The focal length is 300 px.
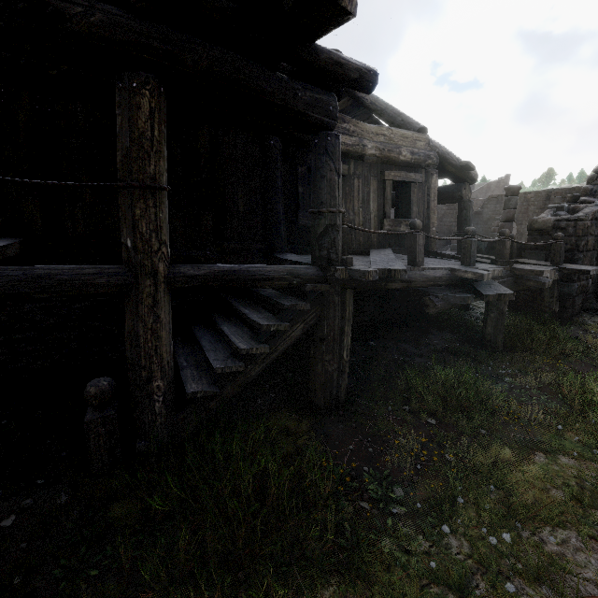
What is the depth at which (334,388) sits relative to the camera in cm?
444

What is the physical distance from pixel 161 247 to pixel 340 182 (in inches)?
97.0

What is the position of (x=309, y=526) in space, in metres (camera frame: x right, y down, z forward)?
(0.09, 1.94, 2.55)

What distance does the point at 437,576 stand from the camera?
227 centimetres

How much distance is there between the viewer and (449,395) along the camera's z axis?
4.48 metres

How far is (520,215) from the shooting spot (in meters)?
34.7

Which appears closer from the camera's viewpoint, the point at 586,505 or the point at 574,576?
the point at 574,576

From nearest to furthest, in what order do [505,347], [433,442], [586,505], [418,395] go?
[586,505], [433,442], [418,395], [505,347]

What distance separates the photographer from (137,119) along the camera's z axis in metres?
2.83

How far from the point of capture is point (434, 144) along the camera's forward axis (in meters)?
7.96

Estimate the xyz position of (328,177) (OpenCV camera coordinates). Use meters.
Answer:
(0.39, -1.61, 3.98)

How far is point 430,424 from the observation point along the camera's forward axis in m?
4.22

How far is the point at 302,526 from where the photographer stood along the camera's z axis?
101 inches

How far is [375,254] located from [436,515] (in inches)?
172

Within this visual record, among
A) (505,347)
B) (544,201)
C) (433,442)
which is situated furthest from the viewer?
(544,201)

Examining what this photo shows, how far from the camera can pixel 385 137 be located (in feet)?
23.4

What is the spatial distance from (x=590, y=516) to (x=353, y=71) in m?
5.32

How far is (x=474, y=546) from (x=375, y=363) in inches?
131

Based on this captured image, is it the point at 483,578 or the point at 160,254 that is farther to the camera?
the point at 160,254

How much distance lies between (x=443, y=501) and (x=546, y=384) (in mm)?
3895

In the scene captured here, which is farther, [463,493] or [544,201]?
[544,201]

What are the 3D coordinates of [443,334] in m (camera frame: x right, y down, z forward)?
(3.77, 0.94, 7.82)

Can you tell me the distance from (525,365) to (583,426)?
1.90 meters
